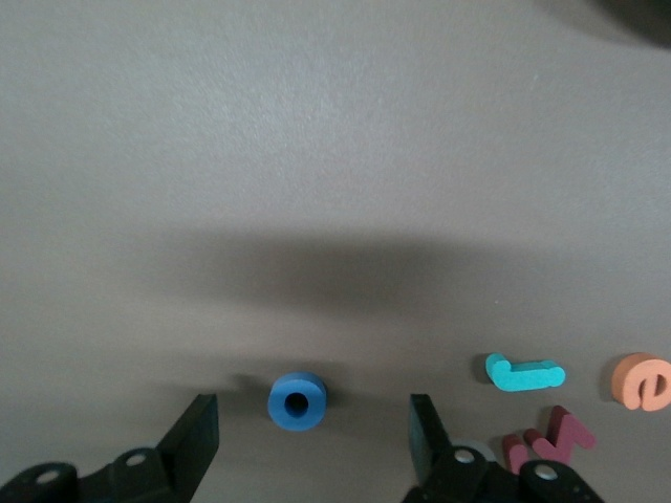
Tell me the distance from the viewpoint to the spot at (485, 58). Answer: 16cm
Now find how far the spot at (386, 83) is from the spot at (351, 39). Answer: 2cm
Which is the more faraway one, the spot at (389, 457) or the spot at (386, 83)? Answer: the spot at (389, 457)
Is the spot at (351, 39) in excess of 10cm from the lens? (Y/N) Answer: Y
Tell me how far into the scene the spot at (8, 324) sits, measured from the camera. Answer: 17cm
